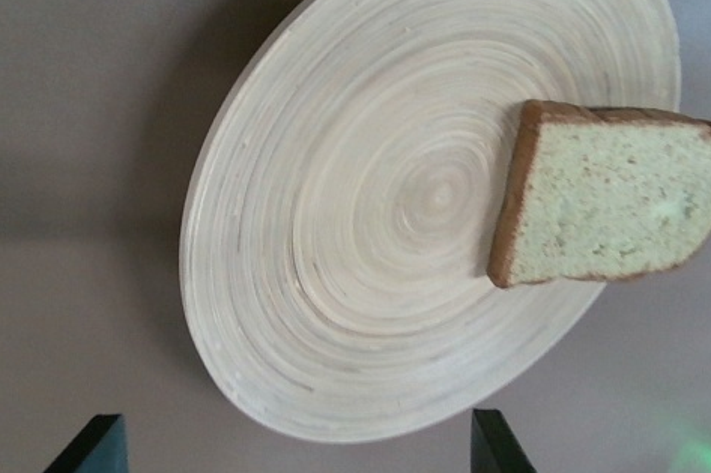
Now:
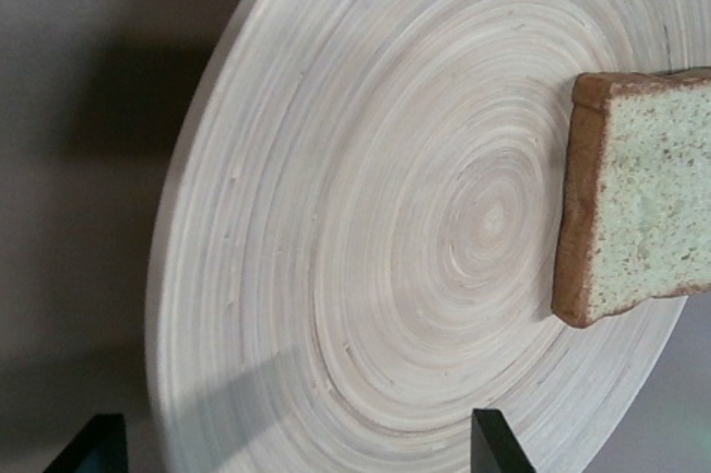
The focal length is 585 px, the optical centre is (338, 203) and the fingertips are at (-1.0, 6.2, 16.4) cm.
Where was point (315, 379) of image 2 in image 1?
[287, 277]
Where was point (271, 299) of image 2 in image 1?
[262, 218]
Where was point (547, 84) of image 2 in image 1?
[498, 104]
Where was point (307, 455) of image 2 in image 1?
[274, 324]
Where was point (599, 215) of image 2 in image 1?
[524, 207]
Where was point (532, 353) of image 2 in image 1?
[464, 300]
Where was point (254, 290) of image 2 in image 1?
[252, 210]
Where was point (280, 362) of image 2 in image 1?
[263, 259]
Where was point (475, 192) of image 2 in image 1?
[428, 174]
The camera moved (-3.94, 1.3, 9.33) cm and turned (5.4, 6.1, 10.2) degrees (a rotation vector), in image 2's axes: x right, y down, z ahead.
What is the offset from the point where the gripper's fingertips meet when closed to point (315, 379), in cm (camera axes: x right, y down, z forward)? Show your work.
Match in image 1: (287, 277)
Lens distortion: small
With the camera's turn undone = (287, 277) rotated by (-5.4, -6.1, -10.2) degrees = (242, 349)
Disparity in x = 242 − 315 = -73 px
Pixels from centre = 242 − 338 = -96 px
Depth = (focal length × move right − pixels from centre × move ahead) ÷ disparity = (585 × (-3.94) − (-96) × 9.33) ÷ (-73) = (-2304.9 − (-895.68)) ÷ (-73) = -1409.22 ÷ (-73) = 19.3 cm
Right of the camera = (x − centre x) × depth ÷ focal length = (315 − 338) × 19.3 ÷ 585 = -0.8 cm
Down from the camera = (y − centre y) × depth ÷ focal length = (379 − 203) × 19.3 ÷ 585 = 5.8 cm
Offset = (right, down, depth) − fingertips = (-0.8, 5.8, 19.3) − (-1.0, 6.2, 16.4) = (0.2, -0.4, 2.9) cm
Would closing now pinch that exact spot? no
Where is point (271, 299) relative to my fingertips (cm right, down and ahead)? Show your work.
Match in image 1: (262, 218)
Lens distortion: small
With the camera's turn undone = (262, 218) rotated by (-5.4, -6.1, -10.2) degrees = (206, 293)
Disparity in x = 206 − 271 = -65 px
Pixels from centre = 206 − 338 = -132 px
Depth = (focal length × move right − pixels from centre × move ahead) ÷ disparity = (585 × (-3.94) − (-132) × 9.33) ÷ (-65) = (-2304.9 − (-1231.56)) ÷ (-65) = -1073.34 ÷ (-65) = 16.5 cm
Right of the camera = (x − centre x) × depth ÷ focal length = (271 − 338) × 16.5 ÷ 585 = -1.9 cm
Down from the camera = (y − centre y) × depth ÷ focal length = (299 − 203) × 16.5 ÷ 585 = 2.7 cm
Offset = (right, down, depth) − fingertips = (-1.9, 2.7, 16.5) − (-1.0, 6.2, 16.4) = (-0.9, -3.5, 0.1) cm
Would closing now pinch that exact spot? no
